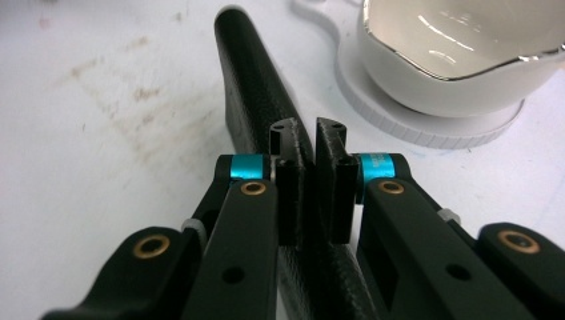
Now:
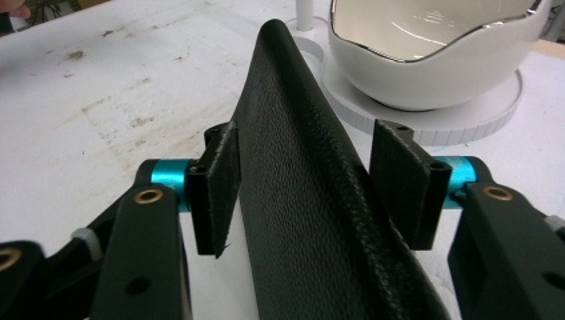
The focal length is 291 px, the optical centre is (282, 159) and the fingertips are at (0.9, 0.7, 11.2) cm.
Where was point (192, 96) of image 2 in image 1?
[199, 67]
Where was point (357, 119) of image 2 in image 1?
[372, 114]
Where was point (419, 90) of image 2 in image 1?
[440, 100]
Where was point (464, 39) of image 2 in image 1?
[500, 69]
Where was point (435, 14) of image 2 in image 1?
[462, 14]
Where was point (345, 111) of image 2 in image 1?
[362, 105]
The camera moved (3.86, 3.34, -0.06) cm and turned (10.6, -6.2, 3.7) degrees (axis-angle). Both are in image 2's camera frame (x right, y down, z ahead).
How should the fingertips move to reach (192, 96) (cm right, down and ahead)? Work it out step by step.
Match in image 1: (199, 67)
Lens distortion: small
Corrected for the turn = (199, 67) rotated by (-10.6, 6.2, -3.7) degrees = (231, 129)
Disparity in x = 231 - 192 = 39 px
Pixels from centre = 231 - 282 = -51 px
Depth = (focal length · move right - pixels from centre · move ahead) / disparity = (291 · 3.86 - (-51) · (-0.06)) / 39 = (1123.26 - 3.06) / 39 = 1120.2 / 39 = 28.7 cm
Right of the camera = (x - centre x) · depth / focal length = (192 - 282) · 28.7 / 291 = -8.9 cm
Down from the camera = (y - centre y) · depth / focal length = (96 - 159) · 28.7 / 291 = -6.2 cm
From the fingertips = (right, down, depth) - fingertips = (-8.9, -6.2, 28.7) - (0.9, 0.7, 11.2) = (-9.8, -6.9, 17.5) cm
If I closed now, would that point be between the fingertips? no
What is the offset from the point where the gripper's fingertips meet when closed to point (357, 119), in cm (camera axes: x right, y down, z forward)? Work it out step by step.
Match in image 1: (372, 114)
Lens distortion: small
Corrected for the turn = (372, 114) rotated by (-10.6, 6.2, -3.7) degrees = (405, 161)
Disparity in x = 405 - 357 = 48 px
Pixels from centre = 405 - 282 = 123 px
Depth = (focal length · move right - pixels from centre · move ahead) / disparity = (291 · 3.86 - 123 · (-0.06)) / 48 = (1123.26 - (-7.38)) / 48 = 1130.64 / 48 = 23.6 cm
Right of the camera = (x - centre x) · depth / focal length = (357 - 282) · 23.6 / 291 = 6.1 cm
Down from the camera = (y - centre y) · depth / focal length = (119 - 159) · 23.6 / 291 = -3.2 cm
From the fingertips = (right, down, depth) - fingertips = (6.1, -3.2, 23.6) - (0.9, 0.7, 11.2) = (5.2, -3.9, 12.4) cm
If I closed now, would that point be between the fingertips? no
